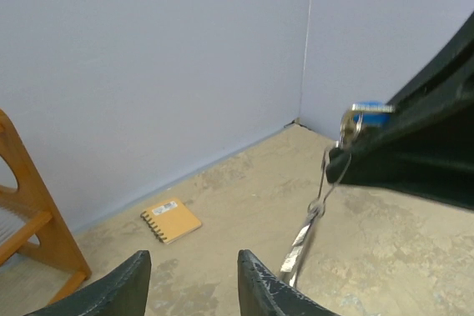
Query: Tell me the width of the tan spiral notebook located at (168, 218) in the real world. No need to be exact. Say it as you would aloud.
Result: eighty-five millimetres
